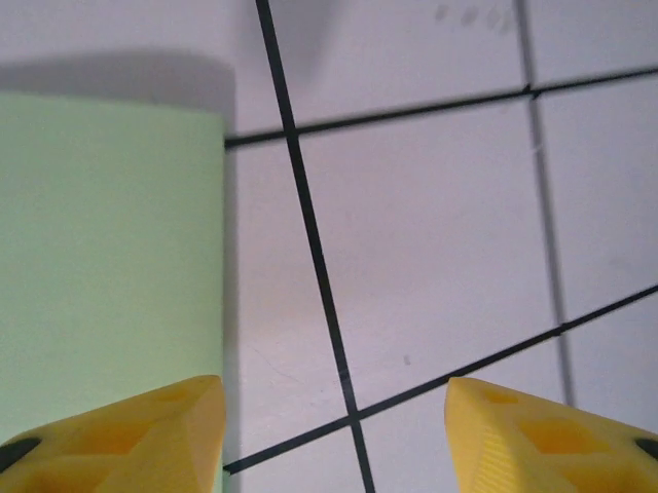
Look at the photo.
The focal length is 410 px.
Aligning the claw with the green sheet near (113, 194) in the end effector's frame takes 61 millimeters to the left and 36 millimeters up.
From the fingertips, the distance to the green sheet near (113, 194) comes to 81 millimeters.
